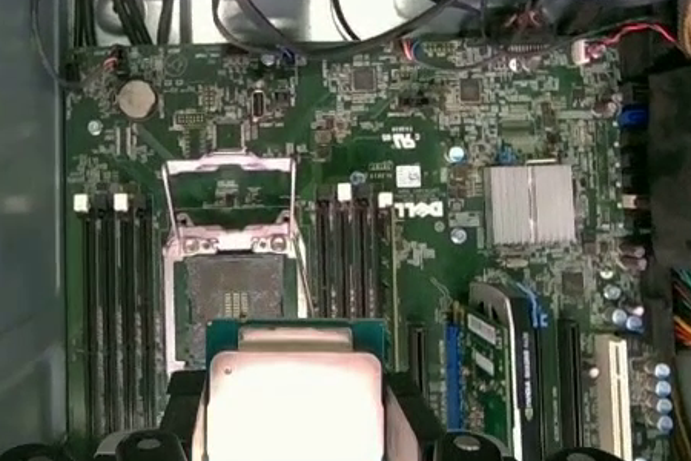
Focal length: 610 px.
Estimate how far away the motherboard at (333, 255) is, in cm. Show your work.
True size ~ 30.4 cm
Edges: (66, 255), (634, 255)
Size in pixels = 634 - 66 = 568 px
Distance = focal length * true size / size in pixels = 610 * 30.4 / 568 = 32.6 cm
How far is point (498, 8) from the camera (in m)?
0.335
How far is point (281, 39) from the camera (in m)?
0.294
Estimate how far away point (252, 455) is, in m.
0.145
